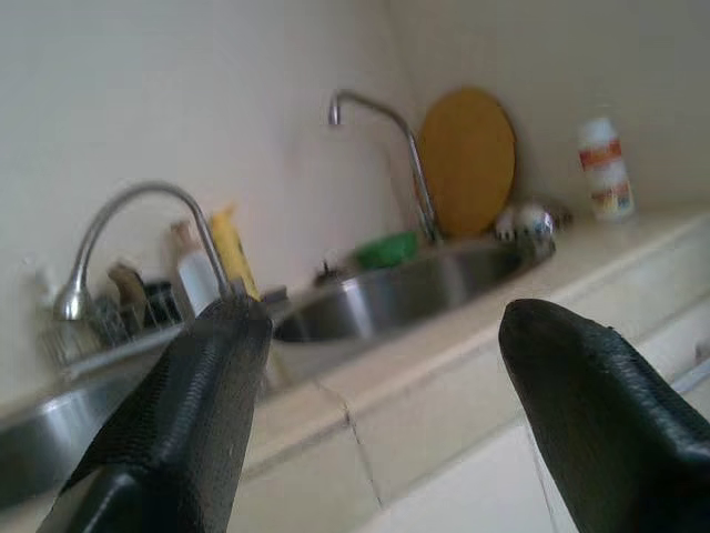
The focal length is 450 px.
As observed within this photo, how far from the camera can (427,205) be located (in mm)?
923

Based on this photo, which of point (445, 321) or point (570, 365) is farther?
point (445, 321)

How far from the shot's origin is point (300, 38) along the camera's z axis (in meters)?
0.90

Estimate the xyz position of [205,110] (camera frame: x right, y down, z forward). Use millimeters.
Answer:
(-283, -287, 838)

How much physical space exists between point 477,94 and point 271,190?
424 mm

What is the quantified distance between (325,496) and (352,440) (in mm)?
41

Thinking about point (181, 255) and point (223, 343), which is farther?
point (181, 255)

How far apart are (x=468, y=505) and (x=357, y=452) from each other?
121 millimetres

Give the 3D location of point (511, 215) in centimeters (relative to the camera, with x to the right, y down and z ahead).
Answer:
(25.5, -8.1, 74.8)

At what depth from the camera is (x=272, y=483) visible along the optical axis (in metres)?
0.29

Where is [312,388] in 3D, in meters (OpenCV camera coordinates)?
(-0.038, 0.102, 0.375)

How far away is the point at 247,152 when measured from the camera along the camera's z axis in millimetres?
857

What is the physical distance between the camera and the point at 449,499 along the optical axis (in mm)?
356

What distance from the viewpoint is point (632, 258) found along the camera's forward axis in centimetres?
45.8

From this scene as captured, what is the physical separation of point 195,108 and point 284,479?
0.73m

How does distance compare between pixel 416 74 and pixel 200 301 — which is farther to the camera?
pixel 416 74

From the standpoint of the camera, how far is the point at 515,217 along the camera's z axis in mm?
739

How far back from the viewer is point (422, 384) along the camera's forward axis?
33.8 cm

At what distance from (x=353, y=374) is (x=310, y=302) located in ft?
1.38

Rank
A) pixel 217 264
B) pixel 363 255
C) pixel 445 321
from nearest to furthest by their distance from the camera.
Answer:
pixel 445 321 → pixel 217 264 → pixel 363 255

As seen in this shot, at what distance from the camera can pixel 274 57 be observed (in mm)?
879

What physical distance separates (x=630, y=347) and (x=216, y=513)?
0.07 meters

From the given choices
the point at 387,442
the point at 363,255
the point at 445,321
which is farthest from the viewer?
the point at 363,255
